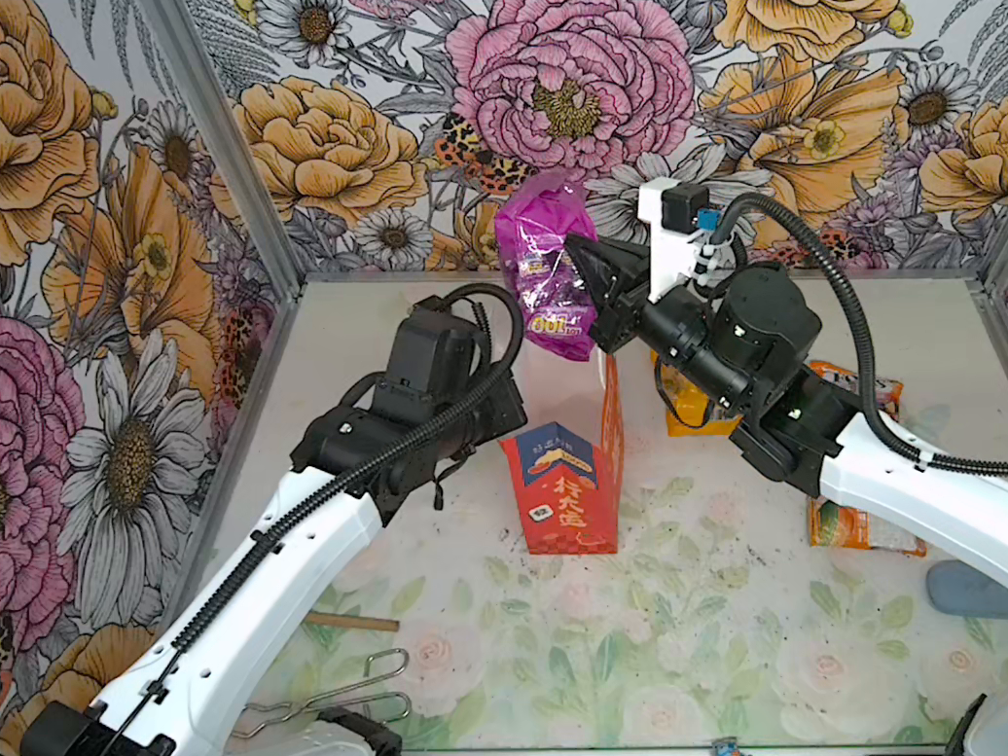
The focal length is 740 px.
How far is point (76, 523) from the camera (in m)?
0.779
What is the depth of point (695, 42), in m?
0.971
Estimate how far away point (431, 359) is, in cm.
56.4
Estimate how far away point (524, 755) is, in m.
0.795
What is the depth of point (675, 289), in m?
0.602
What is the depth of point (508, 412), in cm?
68.5
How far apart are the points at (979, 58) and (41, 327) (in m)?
1.145
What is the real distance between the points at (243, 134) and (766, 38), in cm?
74.6
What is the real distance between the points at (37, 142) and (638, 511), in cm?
76.6
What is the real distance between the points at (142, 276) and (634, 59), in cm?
67.5
